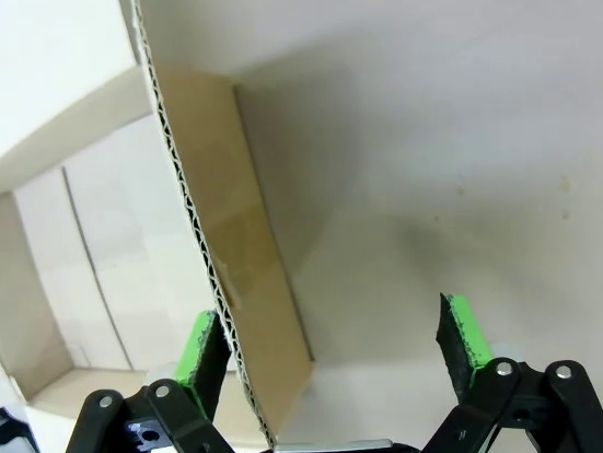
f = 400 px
How long would a straight line from the spot at x=398, y=232 to the spot at x=102, y=381 be?
A. 732 mm
B. 1445 mm
C. 188 mm
D. 371 mm
D
What is the distance between the camera and the spot at x=102, y=381?
A. 404 mm
B. 595 mm
A
Please report the distance between the lens and the spot at x=207, y=178.
A. 147 mm
B. 240 mm
B
Let me know the depth of the spot at x=580, y=83.
A. 49 mm
B. 219 mm
C. 104 mm
B
what is distance of the spot at x=39, y=322 to the camera
A. 422 mm
B. 138 mm
C. 241 mm
D. 738 mm
A
